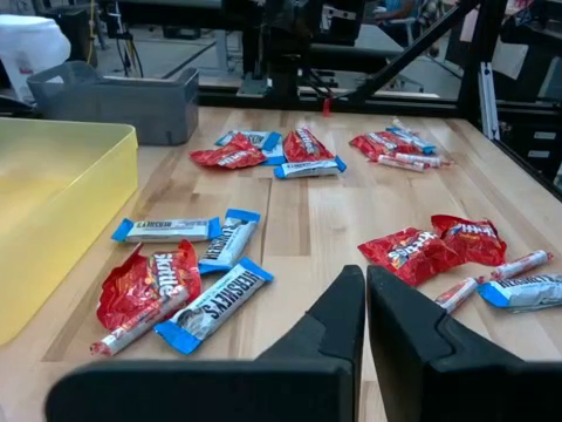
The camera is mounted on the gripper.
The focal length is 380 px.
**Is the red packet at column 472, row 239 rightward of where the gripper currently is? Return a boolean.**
True

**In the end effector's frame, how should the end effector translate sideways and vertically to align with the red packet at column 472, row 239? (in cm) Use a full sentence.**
To center the red packet at column 472, row 239 on the tool axis, the gripper moves 12.5 centimeters right and 9.2 centimeters down.

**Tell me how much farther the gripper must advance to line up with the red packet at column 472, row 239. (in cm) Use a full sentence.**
Projected onto the approach axis, the distance from the fingertips to the red packet at column 472, row 239 comes to 24.0 centimeters.

